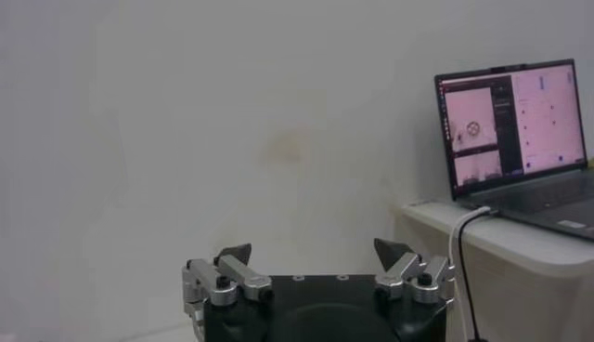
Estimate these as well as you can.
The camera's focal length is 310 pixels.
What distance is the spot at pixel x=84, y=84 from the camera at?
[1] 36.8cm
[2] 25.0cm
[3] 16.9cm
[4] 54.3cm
4
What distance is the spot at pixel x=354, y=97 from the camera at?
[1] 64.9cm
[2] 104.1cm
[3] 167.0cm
1
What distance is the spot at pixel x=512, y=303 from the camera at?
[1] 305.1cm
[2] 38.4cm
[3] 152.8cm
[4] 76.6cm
4
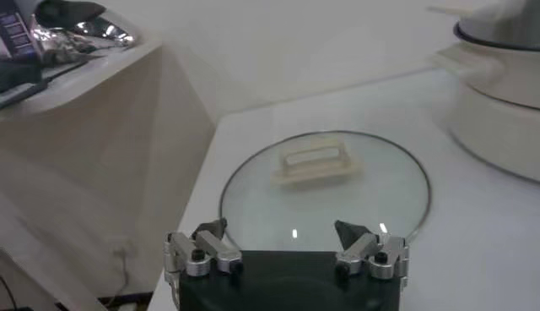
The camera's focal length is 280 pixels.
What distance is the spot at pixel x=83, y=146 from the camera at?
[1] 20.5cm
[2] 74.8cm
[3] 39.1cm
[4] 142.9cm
2
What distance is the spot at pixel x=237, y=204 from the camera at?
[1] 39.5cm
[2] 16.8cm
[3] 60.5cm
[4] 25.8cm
1
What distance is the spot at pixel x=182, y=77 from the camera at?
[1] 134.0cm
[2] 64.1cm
2
